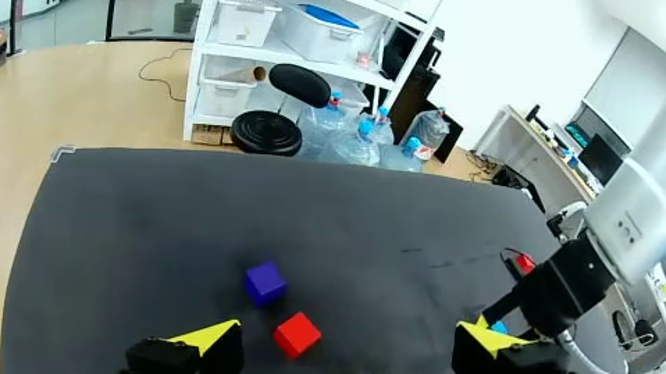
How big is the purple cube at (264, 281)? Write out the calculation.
Physical size ≈ 3.4 cm
Opposite edges: (257, 268), (273, 299)
Apparent size = sqrt((273 - 257)^2 + (299 - 268)^2) = 35 px
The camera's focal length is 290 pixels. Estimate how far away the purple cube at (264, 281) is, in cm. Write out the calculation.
Distance = focal length * physical size / apparent size = 290 * 3.4 / 35 = 28.2 cm
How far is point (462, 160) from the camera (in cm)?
261.0
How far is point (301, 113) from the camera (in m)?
1.37
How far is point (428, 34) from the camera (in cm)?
132.0
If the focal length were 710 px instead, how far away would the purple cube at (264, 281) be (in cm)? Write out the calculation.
Distance = focal length * physical size / apparent size = 710 * 3.4 / 35 = 69.0 cm
